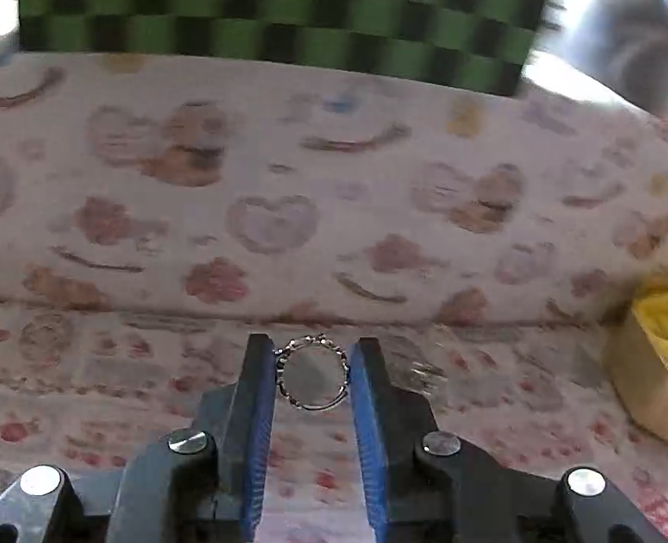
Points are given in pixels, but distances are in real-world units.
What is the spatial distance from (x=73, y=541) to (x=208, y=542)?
23 millimetres

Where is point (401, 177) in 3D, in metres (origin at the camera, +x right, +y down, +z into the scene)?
(0.028, -0.038, 0.193)

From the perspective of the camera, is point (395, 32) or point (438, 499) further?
point (395, 32)

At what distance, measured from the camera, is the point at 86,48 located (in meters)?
0.119

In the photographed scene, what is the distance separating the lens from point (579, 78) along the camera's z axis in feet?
0.641

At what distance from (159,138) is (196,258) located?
0.199 feet

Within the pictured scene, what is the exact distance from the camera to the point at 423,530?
7.1cm

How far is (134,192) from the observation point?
17.9 centimetres

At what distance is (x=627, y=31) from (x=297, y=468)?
0.826ft

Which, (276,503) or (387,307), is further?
(387,307)

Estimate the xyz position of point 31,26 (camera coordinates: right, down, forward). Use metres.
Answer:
(-0.090, -0.072, 0.110)

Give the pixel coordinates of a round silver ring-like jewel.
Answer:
[312, 379]

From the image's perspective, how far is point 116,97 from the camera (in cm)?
15.1

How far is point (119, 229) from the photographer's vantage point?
0.189m

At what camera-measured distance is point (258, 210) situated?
19.5 cm

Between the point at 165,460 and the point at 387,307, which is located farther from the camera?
the point at 387,307

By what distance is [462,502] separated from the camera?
6.7 centimetres

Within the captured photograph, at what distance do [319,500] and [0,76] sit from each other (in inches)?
7.93
